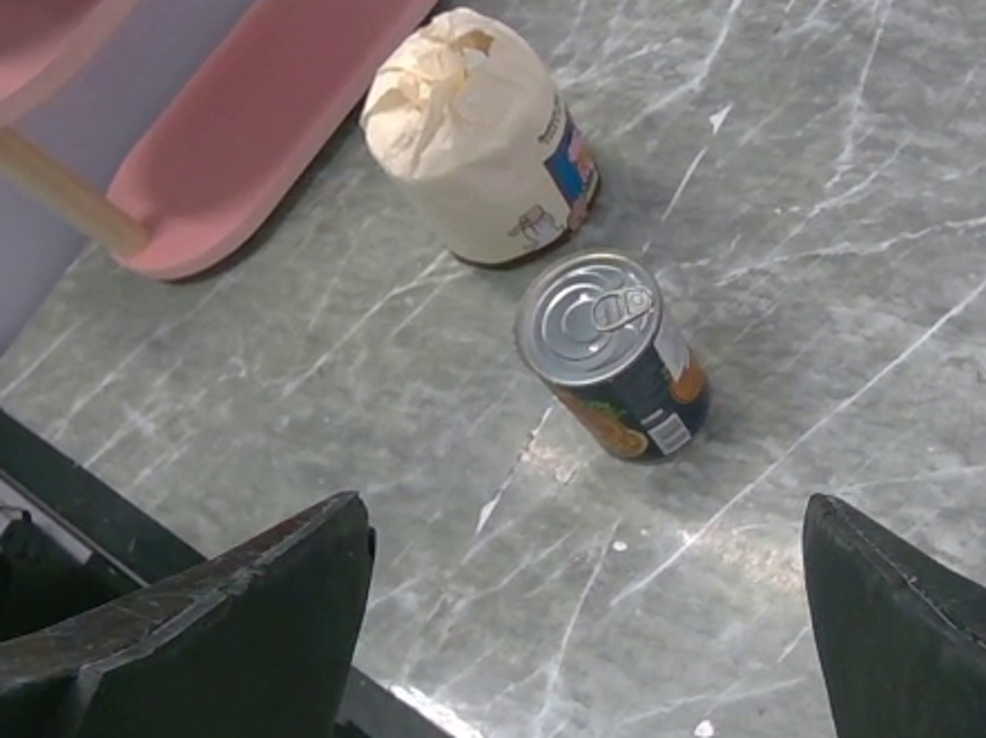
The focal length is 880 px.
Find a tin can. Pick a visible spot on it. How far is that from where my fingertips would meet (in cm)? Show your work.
Where the fingertips would meet: pixel (583, 516), depth ~ 14.9 cm
Tin can: pixel (594, 333), depth ~ 41.8 cm
Forward = object depth - fingertip depth = 41.8 - 14.9 = 26.9 cm
Right of the fingertips ~ -0.4 cm
Down from the fingertips ~ -5.4 cm
Distance = sqrt(forward**2 + right**2 + down**2) = sqrt(26.9**2 + (-0.4)**2 + (-5.4)**2) = 27.4 cm
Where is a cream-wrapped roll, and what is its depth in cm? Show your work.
Position in the image: (467, 123)
Opposite edges: (406, 40), (556, 239)
Span in pixels = sqrt((556 - 406)**2 + (239 - 40)**2) = 249 px
Real span ~ 14.8 cm
Depth = focal length * real span / span in pixels = 880 * 14.8 / 249 = 52.3 cm
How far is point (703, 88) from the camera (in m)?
0.601
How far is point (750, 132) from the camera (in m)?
0.572
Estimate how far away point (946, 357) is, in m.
0.466
